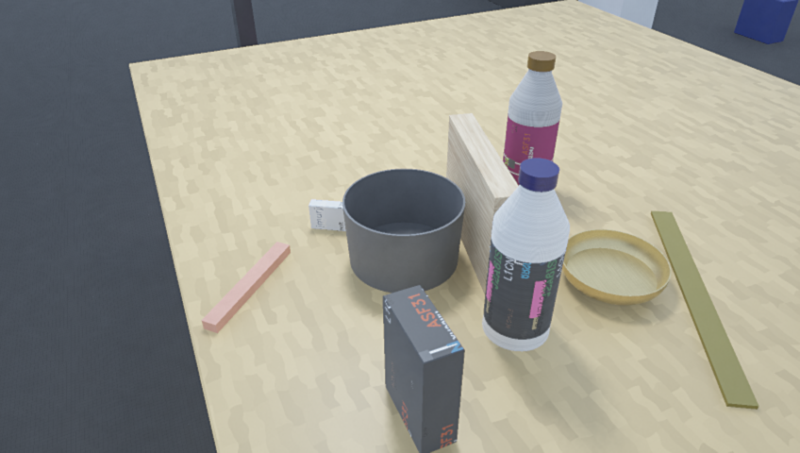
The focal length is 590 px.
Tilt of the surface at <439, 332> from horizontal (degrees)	0
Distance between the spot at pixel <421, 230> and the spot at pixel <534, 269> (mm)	215
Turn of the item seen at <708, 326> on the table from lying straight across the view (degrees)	83
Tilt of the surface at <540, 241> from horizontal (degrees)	63
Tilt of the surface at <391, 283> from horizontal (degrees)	87
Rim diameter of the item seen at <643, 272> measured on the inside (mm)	104
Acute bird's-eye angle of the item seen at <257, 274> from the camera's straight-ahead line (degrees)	23
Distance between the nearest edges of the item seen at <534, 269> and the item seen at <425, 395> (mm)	78
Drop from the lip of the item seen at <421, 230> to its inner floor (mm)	69
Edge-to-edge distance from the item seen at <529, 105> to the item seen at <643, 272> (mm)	97
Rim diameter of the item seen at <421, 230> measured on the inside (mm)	120
